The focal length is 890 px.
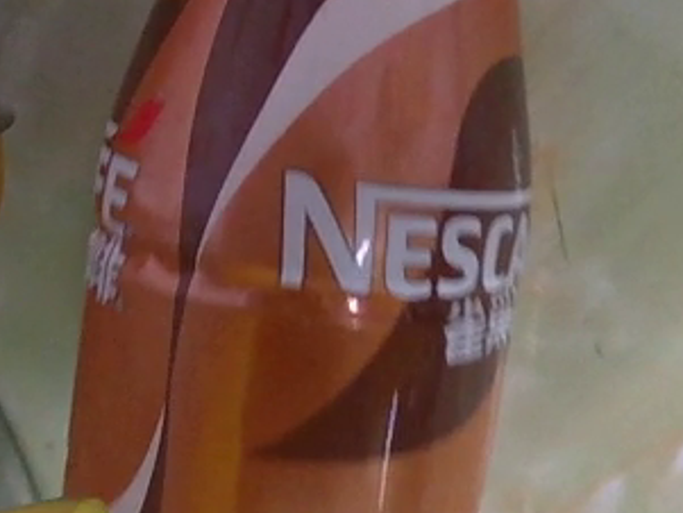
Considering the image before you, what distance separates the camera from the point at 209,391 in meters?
0.103

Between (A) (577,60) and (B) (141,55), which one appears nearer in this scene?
(B) (141,55)

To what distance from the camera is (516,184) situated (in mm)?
110

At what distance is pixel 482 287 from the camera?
0.355 ft

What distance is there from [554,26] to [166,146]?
0.218 feet

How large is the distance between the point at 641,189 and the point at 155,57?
7.8 cm

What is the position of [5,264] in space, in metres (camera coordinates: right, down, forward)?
(-0.064, 0.001, 0.184)

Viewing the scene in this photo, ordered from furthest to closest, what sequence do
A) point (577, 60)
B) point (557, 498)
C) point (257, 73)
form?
point (557, 498)
point (577, 60)
point (257, 73)

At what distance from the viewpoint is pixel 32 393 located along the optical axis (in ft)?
0.629

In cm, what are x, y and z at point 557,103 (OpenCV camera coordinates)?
(3.5, -2.5, 14.0)

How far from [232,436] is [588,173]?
0.072 meters

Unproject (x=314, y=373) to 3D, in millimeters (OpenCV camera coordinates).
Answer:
(-3, 13, 102)

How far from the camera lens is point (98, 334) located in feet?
0.367

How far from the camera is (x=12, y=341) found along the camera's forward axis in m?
0.189

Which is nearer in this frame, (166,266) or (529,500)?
(166,266)

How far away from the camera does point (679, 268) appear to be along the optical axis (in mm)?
141

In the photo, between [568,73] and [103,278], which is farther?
[568,73]

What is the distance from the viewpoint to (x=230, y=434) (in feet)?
0.340

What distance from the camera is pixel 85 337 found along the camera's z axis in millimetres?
117

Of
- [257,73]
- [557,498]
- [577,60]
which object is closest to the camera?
[257,73]

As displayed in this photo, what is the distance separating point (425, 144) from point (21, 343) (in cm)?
11.8

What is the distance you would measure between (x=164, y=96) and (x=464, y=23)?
3.5 centimetres
